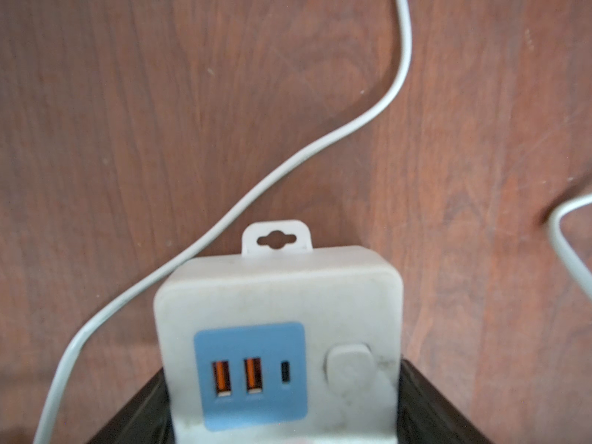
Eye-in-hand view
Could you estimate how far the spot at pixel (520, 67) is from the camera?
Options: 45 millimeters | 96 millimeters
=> 96 millimeters
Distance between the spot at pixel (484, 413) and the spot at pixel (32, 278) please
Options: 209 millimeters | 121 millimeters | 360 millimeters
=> 209 millimeters
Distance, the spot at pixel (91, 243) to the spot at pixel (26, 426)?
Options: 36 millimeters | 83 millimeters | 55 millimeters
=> 83 millimeters
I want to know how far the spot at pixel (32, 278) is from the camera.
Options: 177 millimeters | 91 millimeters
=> 91 millimeters
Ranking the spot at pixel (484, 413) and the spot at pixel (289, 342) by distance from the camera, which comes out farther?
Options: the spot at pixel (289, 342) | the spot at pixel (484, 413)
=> the spot at pixel (484, 413)
